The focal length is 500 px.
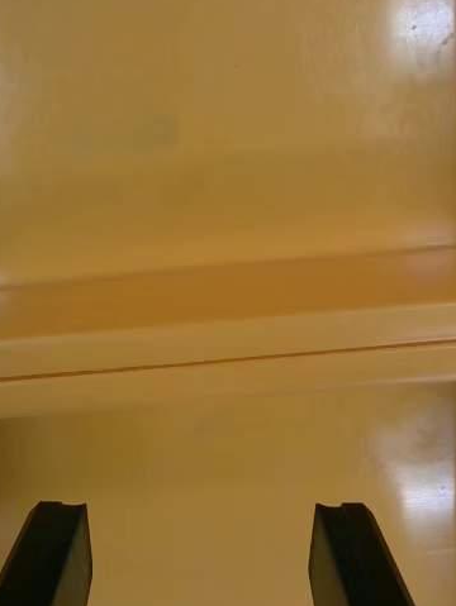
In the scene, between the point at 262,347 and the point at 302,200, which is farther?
the point at 302,200

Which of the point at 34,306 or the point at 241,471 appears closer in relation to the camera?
the point at 34,306

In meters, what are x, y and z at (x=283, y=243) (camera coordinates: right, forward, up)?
(0.026, 0.236, 0.028)

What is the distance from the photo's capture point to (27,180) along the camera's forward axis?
22.3 centimetres

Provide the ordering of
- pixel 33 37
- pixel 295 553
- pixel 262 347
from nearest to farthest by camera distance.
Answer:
pixel 262 347 < pixel 33 37 < pixel 295 553

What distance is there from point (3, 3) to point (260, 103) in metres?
0.12

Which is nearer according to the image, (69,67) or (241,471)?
(69,67)

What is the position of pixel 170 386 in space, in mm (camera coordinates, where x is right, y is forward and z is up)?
(-22, 187, -31)

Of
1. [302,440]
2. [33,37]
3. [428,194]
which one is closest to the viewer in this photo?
[33,37]

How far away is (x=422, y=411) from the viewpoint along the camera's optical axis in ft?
0.88

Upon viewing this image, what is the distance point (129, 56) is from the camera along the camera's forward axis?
8.18 inches

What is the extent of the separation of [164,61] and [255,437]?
0.19m

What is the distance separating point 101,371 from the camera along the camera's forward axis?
0.18 m

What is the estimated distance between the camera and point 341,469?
0.28m

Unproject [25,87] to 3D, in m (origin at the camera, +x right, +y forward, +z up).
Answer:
(-0.089, 0.211, 0.095)

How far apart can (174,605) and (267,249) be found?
0.727 feet

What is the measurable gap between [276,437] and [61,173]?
0.565 ft

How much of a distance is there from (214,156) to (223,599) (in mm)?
254

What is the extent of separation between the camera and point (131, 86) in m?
0.21

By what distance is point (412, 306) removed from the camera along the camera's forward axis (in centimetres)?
18.2

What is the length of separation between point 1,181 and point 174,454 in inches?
6.47

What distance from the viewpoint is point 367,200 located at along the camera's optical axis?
9.10 inches

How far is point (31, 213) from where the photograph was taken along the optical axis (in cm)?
22.8
